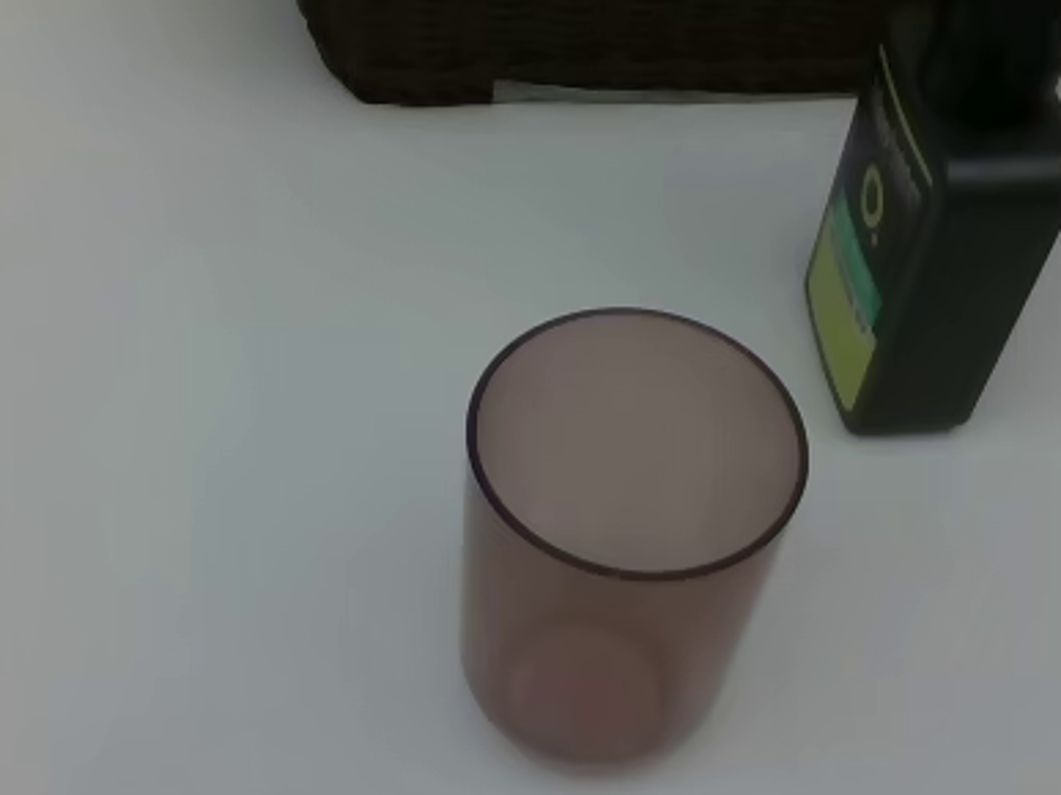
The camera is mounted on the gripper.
The distance from the camera to the dark green bottle seen at <955, 196> is 0.393 meters.
The real width of the translucent mauve plastic cup seen at <637, 445> is roughly 0.065 meters.
The estimated length of the translucent mauve plastic cup seen at <637, 445> is 0.107 meters.
Seen from the camera, the translucent mauve plastic cup seen at <637, 445> lies at a depth of 0.385 meters.
